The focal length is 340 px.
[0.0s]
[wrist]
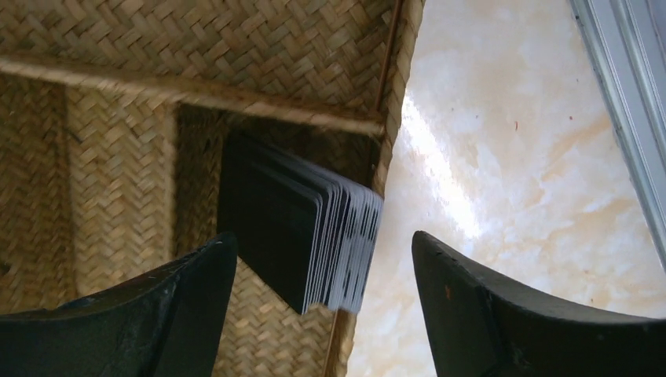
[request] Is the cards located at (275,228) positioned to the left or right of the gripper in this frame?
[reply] left
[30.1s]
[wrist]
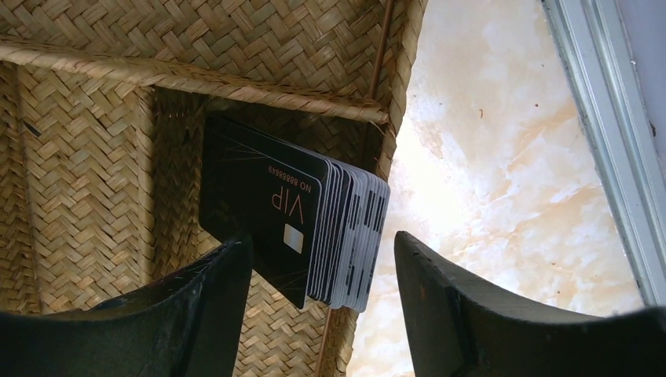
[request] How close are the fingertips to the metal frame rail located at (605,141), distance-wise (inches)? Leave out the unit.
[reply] 7
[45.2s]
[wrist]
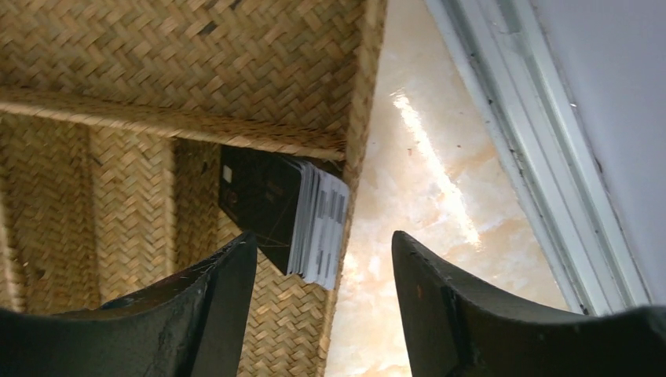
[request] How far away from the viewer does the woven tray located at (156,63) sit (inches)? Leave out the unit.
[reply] 8
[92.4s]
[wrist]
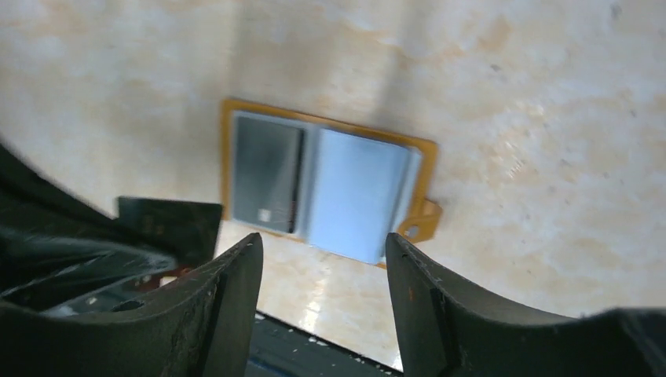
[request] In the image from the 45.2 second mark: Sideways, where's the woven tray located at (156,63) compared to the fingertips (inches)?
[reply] left by 4
